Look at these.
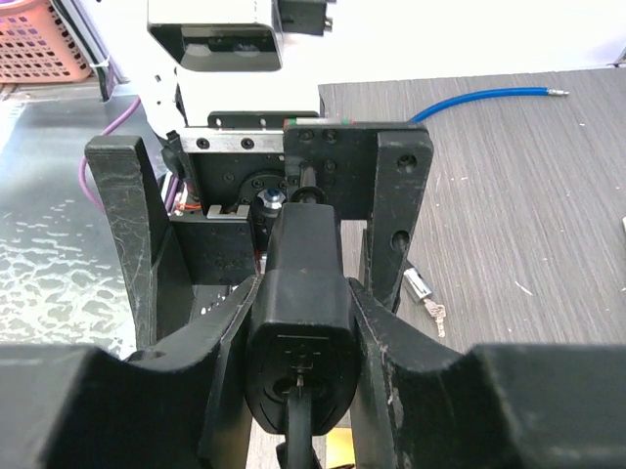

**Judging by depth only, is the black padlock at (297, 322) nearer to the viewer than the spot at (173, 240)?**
Yes

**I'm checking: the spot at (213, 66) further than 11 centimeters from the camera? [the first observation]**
Yes

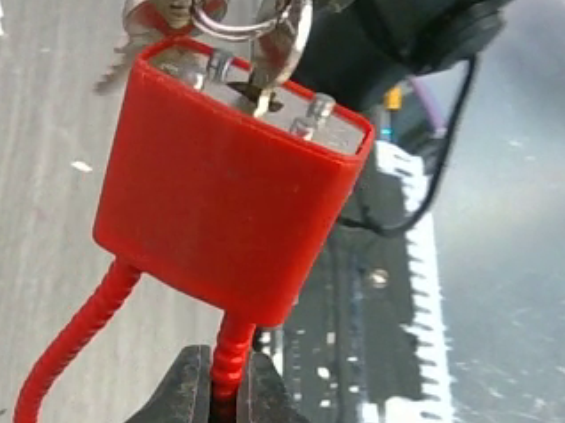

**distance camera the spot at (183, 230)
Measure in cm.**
Around 10.5 centimeters

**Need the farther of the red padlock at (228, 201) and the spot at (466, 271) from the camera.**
The spot at (466, 271)

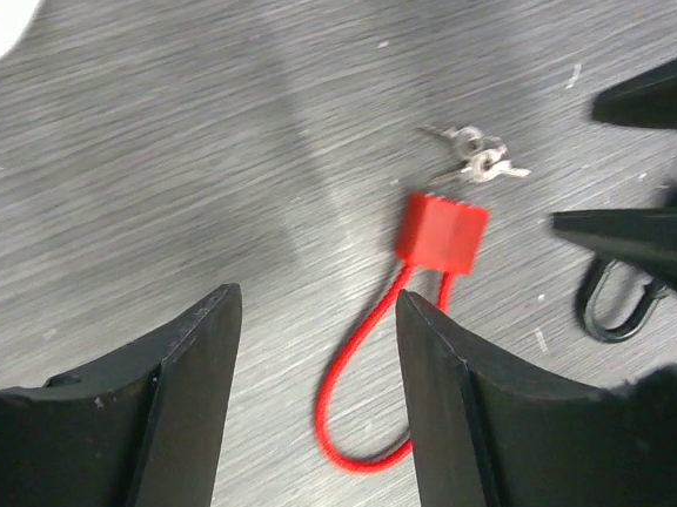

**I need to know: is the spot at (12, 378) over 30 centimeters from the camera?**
No

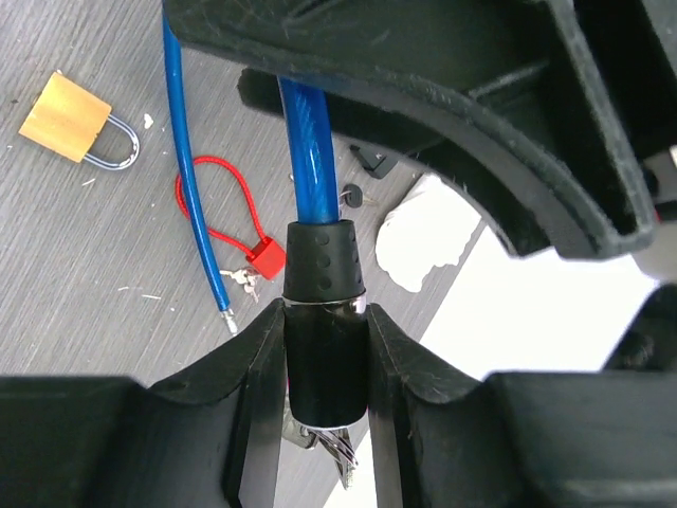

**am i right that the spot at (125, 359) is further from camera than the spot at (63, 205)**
Yes

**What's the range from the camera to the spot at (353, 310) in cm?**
Around 11.6 centimeters

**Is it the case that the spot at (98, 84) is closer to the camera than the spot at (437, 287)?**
Yes

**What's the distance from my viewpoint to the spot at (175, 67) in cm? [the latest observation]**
Around 31.3 centimeters

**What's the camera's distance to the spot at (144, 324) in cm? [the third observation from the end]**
Around 31.7 centimeters

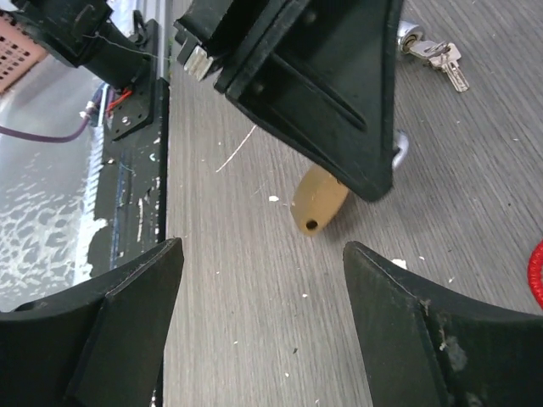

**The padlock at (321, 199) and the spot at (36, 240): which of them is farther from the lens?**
The spot at (36, 240)

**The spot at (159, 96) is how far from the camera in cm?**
Around 40.3 centimeters

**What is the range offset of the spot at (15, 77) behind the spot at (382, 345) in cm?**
Around 65.6 centimeters

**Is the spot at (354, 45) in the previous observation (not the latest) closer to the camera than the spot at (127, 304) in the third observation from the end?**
Yes

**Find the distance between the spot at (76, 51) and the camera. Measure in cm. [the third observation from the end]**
Around 15.3 centimeters

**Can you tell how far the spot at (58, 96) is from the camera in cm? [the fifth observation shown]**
Around 59.0 centimeters

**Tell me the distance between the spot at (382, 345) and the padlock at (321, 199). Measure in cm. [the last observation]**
Around 11.1 centimeters

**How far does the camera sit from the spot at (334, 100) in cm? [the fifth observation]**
Around 12.6 centimeters

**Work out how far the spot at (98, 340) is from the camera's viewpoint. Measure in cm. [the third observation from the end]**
Around 17.6 centimeters

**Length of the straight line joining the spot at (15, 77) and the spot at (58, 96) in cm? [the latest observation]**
Around 28.2 centimeters

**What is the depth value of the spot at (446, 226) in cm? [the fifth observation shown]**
Around 18.9 centimeters

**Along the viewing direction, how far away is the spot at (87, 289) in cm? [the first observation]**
Around 53.4 centimeters

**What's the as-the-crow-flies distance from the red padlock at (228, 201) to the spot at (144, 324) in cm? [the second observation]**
Around 23.0 centimeters

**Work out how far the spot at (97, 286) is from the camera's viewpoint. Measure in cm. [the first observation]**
Around 53.5 centimeters

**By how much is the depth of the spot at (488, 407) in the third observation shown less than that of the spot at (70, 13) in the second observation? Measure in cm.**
30.4 centimeters

